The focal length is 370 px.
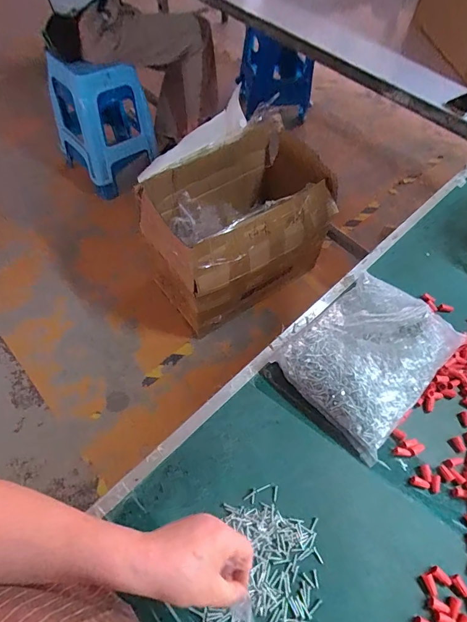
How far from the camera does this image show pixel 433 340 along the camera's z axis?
0.570m

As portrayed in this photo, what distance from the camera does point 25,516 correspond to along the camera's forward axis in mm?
322

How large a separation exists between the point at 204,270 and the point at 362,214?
3.444 feet

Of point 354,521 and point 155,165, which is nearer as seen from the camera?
point 354,521

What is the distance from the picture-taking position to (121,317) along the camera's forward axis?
1.530m

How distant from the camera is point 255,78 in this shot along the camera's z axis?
2.221m

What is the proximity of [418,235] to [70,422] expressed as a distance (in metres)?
1.220

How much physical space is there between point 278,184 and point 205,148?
0.443m

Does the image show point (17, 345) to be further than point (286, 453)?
Yes

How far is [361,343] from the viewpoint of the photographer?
0.566 meters

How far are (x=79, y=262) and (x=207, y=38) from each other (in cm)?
111.2

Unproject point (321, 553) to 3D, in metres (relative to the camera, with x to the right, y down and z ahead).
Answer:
(0.111, 0.305, 0.463)

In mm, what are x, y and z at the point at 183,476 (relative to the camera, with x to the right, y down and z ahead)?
(-68, 228, 510)

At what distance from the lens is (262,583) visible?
1.449 feet

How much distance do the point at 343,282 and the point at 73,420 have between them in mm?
1071

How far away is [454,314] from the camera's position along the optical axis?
2.232 ft

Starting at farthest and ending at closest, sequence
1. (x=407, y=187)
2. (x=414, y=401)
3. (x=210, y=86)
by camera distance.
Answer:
(x=407, y=187), (x=210, y=86), (x=414, y=401)

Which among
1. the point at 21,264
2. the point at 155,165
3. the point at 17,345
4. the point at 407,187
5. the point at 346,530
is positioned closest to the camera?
the point at 346,530

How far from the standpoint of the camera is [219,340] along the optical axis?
1.464 metres

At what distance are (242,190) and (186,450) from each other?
132.1 cm

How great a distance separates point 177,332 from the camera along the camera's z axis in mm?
1487

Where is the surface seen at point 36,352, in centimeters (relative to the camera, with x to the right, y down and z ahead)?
(-76.9, 16.2, 145.6)

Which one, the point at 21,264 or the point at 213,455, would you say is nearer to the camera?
the point at 213,455
